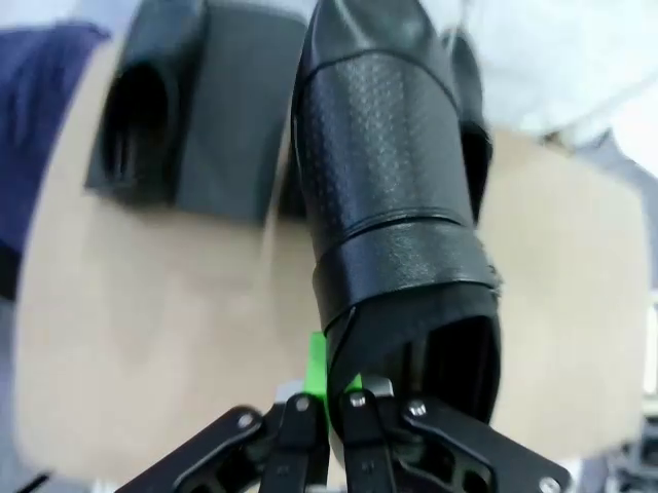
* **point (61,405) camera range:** 34.4 centimetres
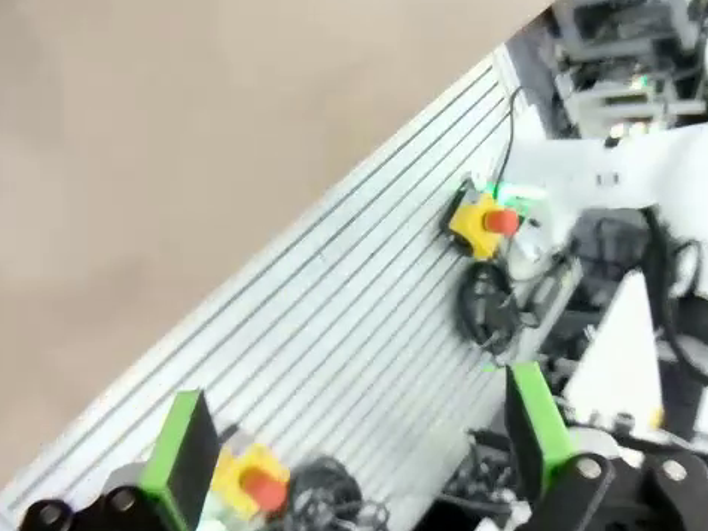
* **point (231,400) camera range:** 60.6 centimetres
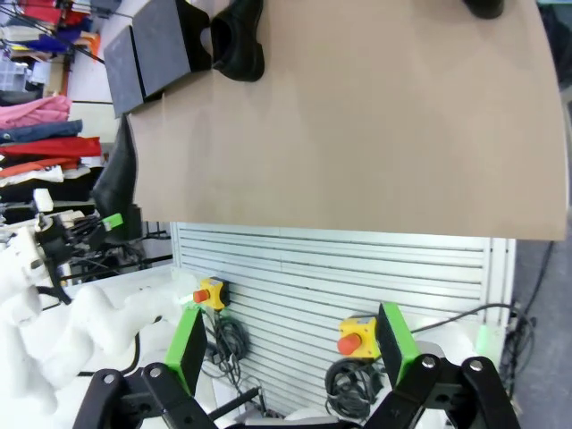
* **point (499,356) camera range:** 47.1 centimetres
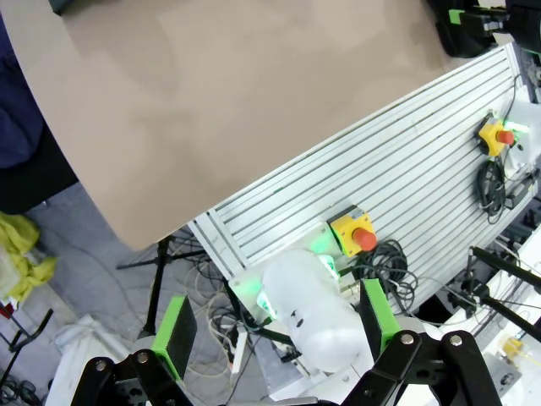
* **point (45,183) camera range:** 76.1 centimetres
